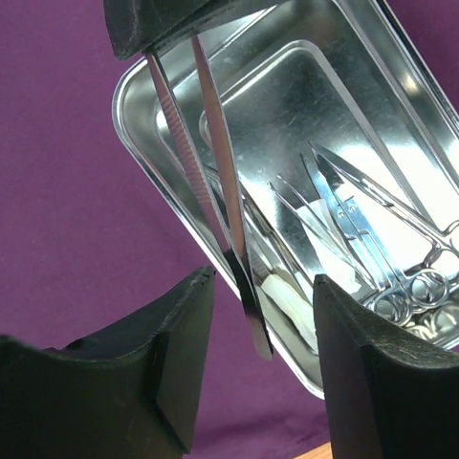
Query: Which of the tray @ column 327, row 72 and the purple cloth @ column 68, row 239 is closer to the fingertips of the robot arm?
Result: tray
Query: Tell the distance of the fingers tips to the scissors @ column 397, row 294. Give it in mm. Just the number.
Result: 145
